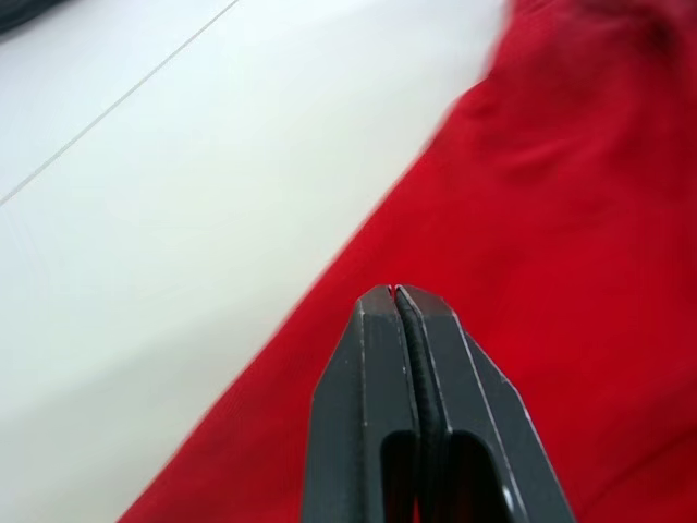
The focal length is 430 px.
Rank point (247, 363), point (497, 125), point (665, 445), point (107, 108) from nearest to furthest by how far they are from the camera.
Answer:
point (665, 445) < point (247, 363) < point (497, 125) < point (107, 108)

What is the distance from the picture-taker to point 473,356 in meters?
0.068

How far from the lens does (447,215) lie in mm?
149

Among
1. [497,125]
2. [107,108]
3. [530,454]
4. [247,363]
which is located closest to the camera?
[530,454]

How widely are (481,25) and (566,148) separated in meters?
0.129

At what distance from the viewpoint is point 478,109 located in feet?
0.625

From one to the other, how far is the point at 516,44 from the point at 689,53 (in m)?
0.078

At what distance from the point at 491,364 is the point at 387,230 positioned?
3.55 inches

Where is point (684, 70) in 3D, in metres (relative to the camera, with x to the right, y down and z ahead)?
(0.155, -0.087, 0.194)

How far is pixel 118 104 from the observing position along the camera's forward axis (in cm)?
27.7

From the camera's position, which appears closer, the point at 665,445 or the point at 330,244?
the point at 665,445

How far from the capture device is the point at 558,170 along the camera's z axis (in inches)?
6.34

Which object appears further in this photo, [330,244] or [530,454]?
[330,244]

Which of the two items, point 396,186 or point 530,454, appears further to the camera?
point 396,186

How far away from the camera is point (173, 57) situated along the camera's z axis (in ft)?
1.018

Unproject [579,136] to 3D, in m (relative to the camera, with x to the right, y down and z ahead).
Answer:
(0.093, -0.049, 0.170)

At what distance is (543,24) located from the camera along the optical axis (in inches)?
8.67

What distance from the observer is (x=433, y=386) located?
2.49 inches

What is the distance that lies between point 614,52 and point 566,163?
0.090 meters

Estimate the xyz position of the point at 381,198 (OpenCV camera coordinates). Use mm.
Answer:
(14, -25, 174)

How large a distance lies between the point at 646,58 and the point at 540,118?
0.075 meters

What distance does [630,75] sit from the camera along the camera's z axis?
19.4 cm
